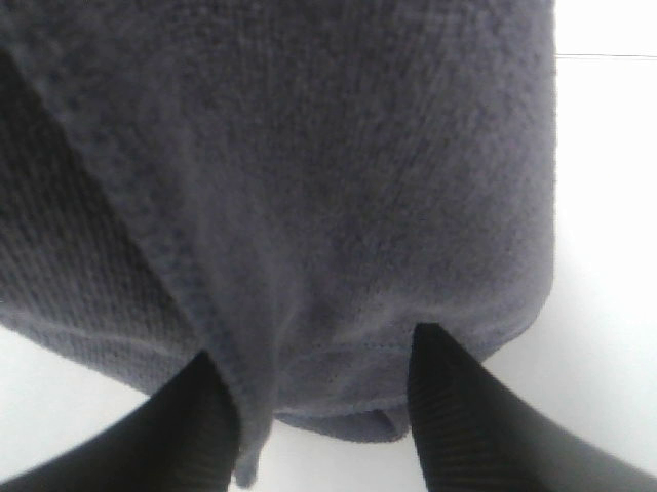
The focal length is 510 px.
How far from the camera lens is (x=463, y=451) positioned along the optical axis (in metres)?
0.083

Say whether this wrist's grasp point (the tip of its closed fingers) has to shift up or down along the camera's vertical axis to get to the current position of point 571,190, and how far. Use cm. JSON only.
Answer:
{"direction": "up", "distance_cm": 5.1}

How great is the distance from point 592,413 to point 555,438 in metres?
0.151

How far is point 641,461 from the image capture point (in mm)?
190

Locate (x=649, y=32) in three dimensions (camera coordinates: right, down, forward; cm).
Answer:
(20.1, -12.3, 32.4)

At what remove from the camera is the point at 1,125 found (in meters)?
0.060

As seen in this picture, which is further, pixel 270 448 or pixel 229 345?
pixel 270 448

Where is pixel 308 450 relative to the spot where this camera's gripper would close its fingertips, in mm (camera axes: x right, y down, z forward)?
(-8, 55, 80)

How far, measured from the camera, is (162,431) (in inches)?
2.92

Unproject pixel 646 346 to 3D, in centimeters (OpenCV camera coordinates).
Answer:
(13.1, 4.9, 21.4)

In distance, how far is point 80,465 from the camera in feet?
0.212

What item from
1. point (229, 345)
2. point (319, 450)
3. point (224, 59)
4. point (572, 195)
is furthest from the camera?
point (572, 195)

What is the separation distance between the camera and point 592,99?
0.297 m

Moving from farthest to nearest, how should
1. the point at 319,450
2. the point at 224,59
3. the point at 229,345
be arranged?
the point at 319,450 → the point at 229,345 → the point at 224,59

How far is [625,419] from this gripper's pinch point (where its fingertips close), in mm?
144

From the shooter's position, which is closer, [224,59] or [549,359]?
[224,59]

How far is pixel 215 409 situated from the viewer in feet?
0.284

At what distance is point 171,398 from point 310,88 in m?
0.054

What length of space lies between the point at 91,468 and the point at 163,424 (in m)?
0.013

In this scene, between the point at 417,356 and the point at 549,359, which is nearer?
the point at 417,356

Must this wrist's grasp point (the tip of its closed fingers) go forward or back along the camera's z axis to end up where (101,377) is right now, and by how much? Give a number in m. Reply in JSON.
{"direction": "forward", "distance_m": 0.106}

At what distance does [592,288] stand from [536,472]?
0.191 m

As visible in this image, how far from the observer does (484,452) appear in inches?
2.88

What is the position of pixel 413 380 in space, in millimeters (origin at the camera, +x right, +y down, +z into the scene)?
(19, 34, 115)

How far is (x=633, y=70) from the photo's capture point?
30.8 centimetres

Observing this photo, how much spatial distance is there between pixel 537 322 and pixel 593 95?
0.501 feet
